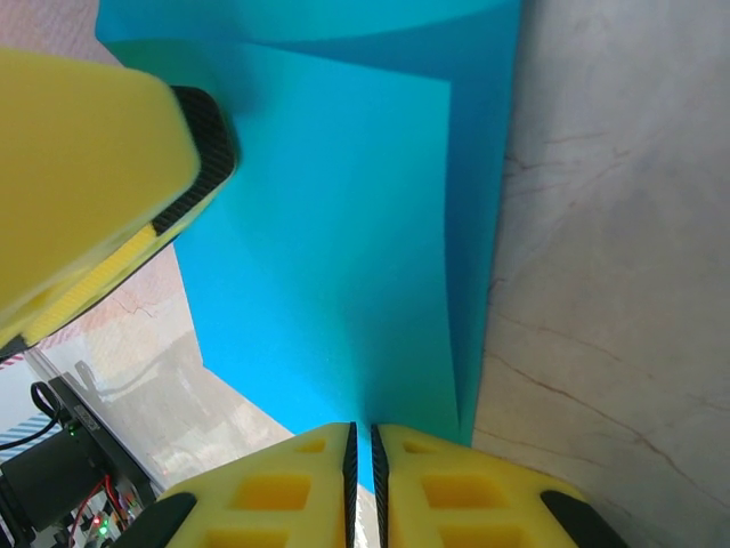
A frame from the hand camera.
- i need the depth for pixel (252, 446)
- 14.7 centimeters
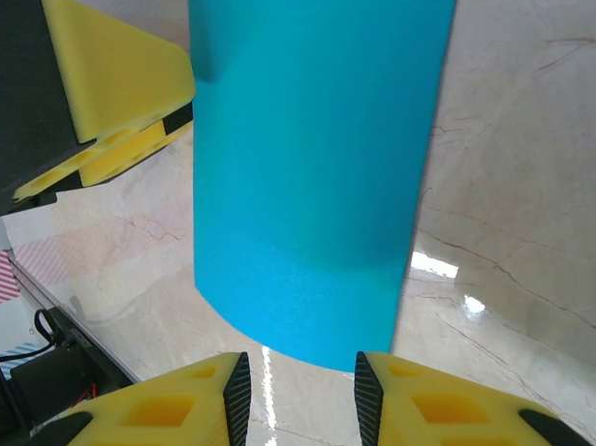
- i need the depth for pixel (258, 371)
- 18.7 centimeters
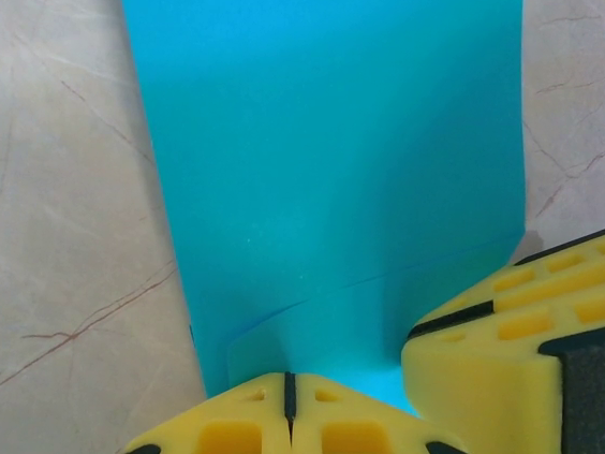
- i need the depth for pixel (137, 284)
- 7.8 centimeters
